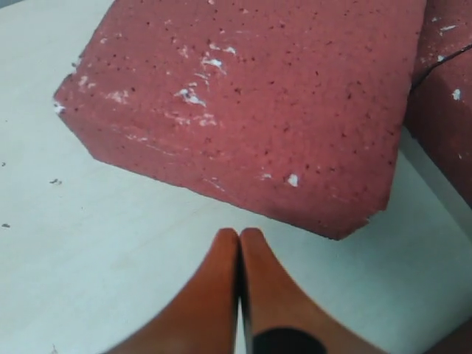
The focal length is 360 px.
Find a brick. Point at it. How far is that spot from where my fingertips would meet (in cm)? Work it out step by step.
Where the fingertips would meet: pixel (240, 257), depth ≈ 12.0 cm
Brick: pixel (264, 107), depth ≈ 13.1 cm
Ahead = object depth - fingertip depth = 13.1 - 12.0 = 1.1 cm
Right of the fingertips ≈ 0.9 cm
Down from the fingertips ≈ -5.1 cm
Distance = √(ahead² + right² + down²) = √(1.1² + 0.9² + (-5.1)²) = 5.3 cm
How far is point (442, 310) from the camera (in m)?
0.200
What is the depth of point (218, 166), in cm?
12.9
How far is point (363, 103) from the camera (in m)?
0.132
